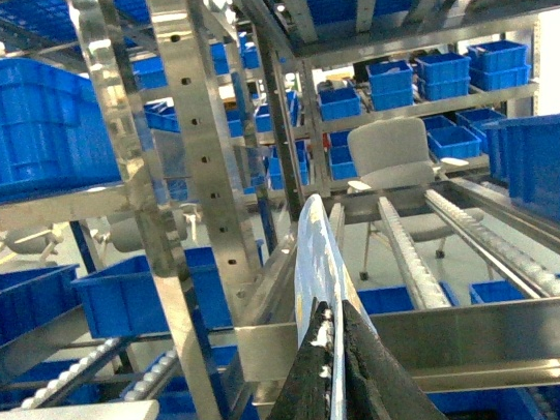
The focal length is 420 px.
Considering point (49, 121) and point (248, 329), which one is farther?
point (49, 121)

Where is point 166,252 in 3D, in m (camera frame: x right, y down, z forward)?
(-0.152, 0.058, 0.563)

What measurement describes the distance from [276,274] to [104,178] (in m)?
0.34

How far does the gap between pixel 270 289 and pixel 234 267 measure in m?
0.06

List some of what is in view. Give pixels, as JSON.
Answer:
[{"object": "grey chair", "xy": [394, 152]}, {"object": "bag", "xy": [319, 266]}]

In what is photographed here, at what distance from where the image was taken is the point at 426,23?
1.13 meters

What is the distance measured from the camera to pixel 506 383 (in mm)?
441

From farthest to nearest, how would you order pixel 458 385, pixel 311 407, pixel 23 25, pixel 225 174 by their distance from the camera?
pixel 23 25 > pixel 225 174 > pixel 458 385 > pixel 311 407

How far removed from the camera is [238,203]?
22.66 inches

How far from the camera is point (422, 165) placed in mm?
1960

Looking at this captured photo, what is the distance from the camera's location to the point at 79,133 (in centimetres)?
65.1

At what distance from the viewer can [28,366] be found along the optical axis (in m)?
1.15

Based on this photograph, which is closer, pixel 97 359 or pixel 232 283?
pixel 232 283

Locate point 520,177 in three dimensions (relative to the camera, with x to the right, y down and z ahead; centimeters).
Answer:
(46.5, -6.4, 78.6)

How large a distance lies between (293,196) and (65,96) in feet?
2.19

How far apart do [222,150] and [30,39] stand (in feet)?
2.56

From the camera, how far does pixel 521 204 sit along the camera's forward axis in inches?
31.61

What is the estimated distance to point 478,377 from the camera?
454 mm
